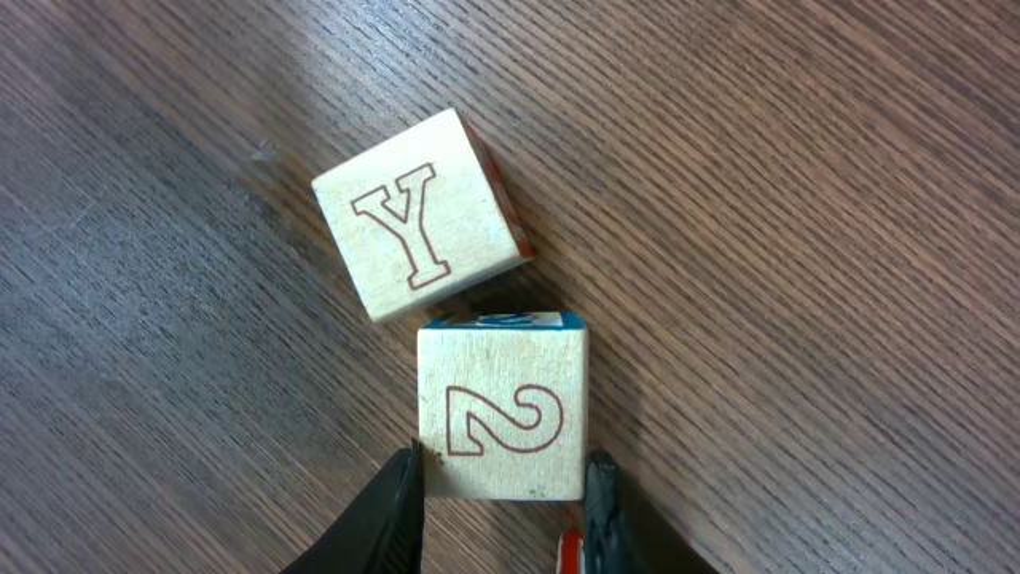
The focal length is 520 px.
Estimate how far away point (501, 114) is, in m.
0.12
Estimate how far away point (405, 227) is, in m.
0.09
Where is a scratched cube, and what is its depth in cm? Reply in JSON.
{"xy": [423, 222], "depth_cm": 9.1}
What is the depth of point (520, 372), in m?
0.09
